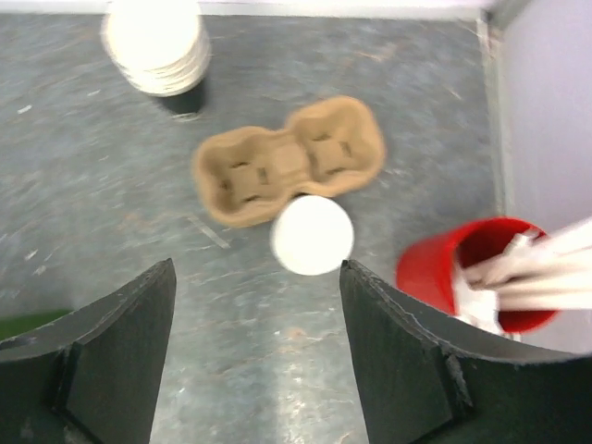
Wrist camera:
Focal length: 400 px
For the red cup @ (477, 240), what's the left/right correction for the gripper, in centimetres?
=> Right 22.2 cm
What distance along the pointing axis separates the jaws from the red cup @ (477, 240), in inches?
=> About 6.4 in
